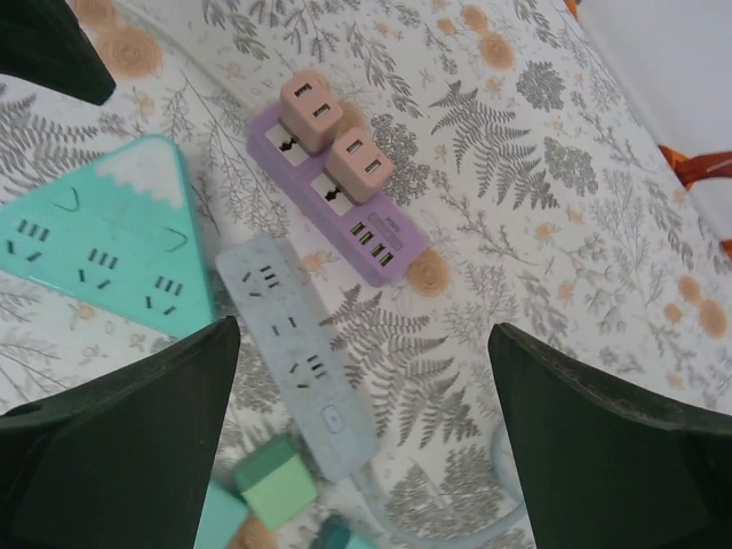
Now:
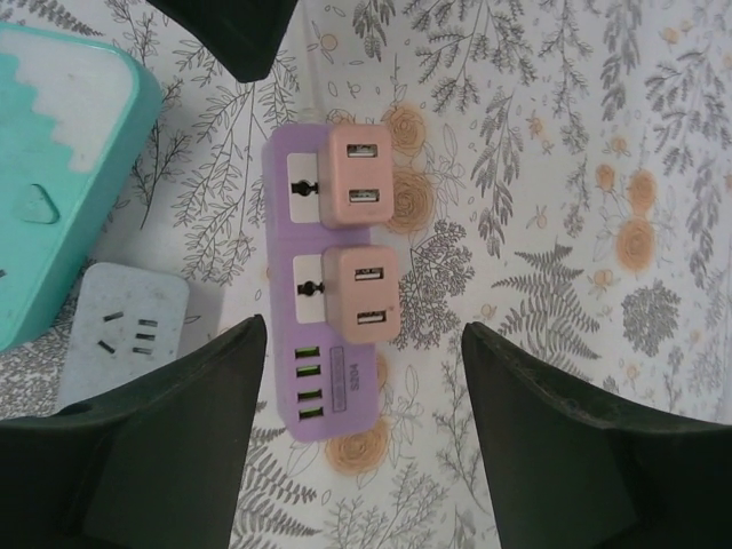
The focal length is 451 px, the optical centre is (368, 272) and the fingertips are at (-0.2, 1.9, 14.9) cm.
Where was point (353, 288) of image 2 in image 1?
[352, 158]
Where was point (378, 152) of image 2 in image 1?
[311, 86]
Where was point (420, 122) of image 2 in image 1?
[317, 74]
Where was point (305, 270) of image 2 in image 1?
[322, 185]
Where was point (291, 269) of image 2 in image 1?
[314, 190]
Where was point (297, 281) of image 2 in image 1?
[323, 195]
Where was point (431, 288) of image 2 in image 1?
[398, 159]
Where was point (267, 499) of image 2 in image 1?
[402, 337]
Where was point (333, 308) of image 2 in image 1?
[352, 189]
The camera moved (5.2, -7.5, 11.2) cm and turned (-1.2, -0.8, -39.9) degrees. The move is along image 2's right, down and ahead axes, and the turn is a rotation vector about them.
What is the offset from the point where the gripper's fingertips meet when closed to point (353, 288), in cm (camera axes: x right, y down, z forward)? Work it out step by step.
Same point in image 1: (352, 158)
Lens distortion: small
With the camera's turn undone = (352, 158) rotated by (1.2, 0.8, 39.9) degrees = (438, 167)
Shift in y = 167 - 288 = -121 px
Pixels from centre = 167 - 272 = -105 px
Depth = (focal length × move down - pixels from centre × move ahead) / shift = (451 × (-7.5) - (-105) × 11.2) / (-121) = (-3382.5 - (-1176)) / (-121) = -2206.5 / (-121) = 18.2 cm
Right of the camera = (x - centre x) × depth / focal length = (353 - 368) × 18.2 / 451 = -0.6 cm
Down from the camera = (y - centre y) × depth / focal length = (288 - 272) × 18.2 / 451 = 0.6 cm
From the fingertips = (right, down, depth) - fingertips = (-0.6, 0.6, 18.2) - (-0.2, 1.9, 14.9) = (-0.4, -1.3, 3.3) cm
Is that point where the fingertips would close? no
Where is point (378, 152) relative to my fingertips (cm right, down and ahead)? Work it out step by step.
Same point in image 1: (311, 86)
Lens distortion: small
With the camera's turn undone = (311, 86) rotated by (1.2, 0.8, 39.9) degrees = (453, 84)
Shift in x = 453 - 378 = 75 px
Pixels from centre = 453 - 368 = 85 px
Depth = (focal length × move right - pixels from centre × move ahead) / shift = (451 × 5.2 - 85 × 11.2) / 75 = (2345.2 - 952) / 75 = 1393.2 / 75 = 18.6 cm
Right of the camera = (x - centre x) × depth / focal length = (378 - 368) × 18.6 / 451 = 0.4 cm
Down from the camera = (y - centre y) × depth / focal length = (152 - 272) × 18.6 / 451 = -4.9 cm
From the fingertips = (right, down, depth) - fingertips = (0.4, -4.9, 18.6) - (-0.2, 1.9, 14.9) = (0.6, -6.8, 3.7) cm
Is that point where the fingertips would close? no
